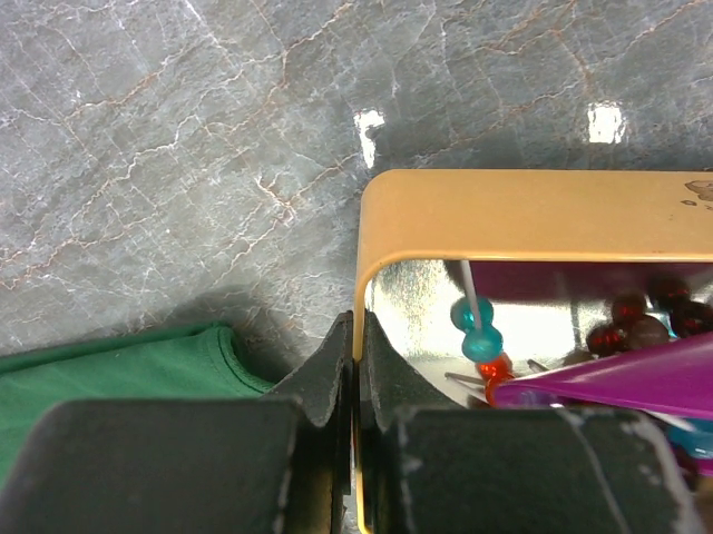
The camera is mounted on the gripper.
Range to the surface at (x=671, y=210)?
A: 116 mm B: 199 mm
A
Is the camera closer to the surface at (x=579, y=60) than to the green cloth at pixel (x=113, y=368)?
A: No B: Yes
B
Find the depth of the surface at (x=382, y=94).
A: 155 mm B: 91 mm
A
i need the depth for the surface at (x=243, y=282)
A: 387 mm B: 764 mm C: 196 mm D: 1505 mm
C
